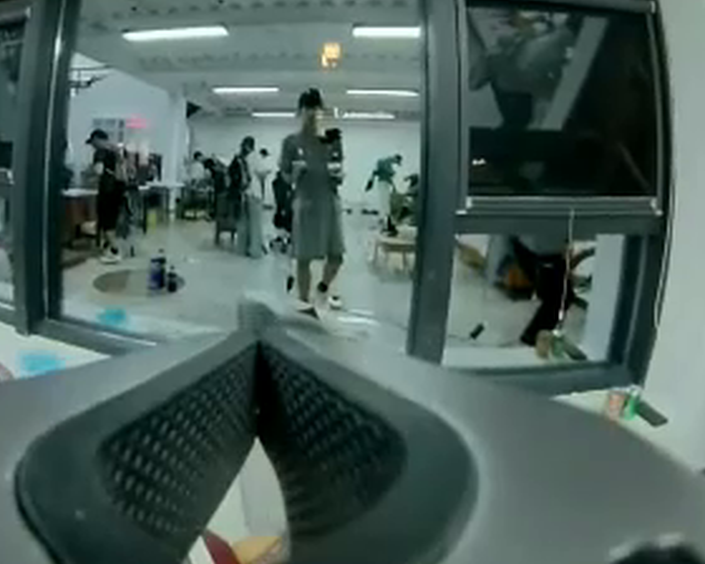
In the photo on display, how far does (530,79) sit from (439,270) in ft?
2.38

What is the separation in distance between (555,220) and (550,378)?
2.101ft

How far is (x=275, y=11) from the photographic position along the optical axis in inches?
118.07

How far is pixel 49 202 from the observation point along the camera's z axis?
4.314ft

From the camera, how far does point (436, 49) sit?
1087 millimetres

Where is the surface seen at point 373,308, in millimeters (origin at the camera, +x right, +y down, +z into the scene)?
(194, 240, 3617)

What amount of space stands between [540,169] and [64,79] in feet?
6.54

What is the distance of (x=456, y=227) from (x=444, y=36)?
2.057 ft

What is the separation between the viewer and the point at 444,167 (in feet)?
3.93

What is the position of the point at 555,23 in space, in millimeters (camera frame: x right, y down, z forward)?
(781, -840, 1118)

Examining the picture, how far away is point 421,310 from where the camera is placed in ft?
4.46

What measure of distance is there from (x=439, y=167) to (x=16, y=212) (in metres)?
1.66

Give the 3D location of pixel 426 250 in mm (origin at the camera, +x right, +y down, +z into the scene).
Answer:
(249, -100, 1316)

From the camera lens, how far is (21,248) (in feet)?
4.02

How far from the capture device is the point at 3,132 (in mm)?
1153

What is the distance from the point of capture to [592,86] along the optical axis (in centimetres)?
119.1

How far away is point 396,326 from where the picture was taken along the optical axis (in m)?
3.22
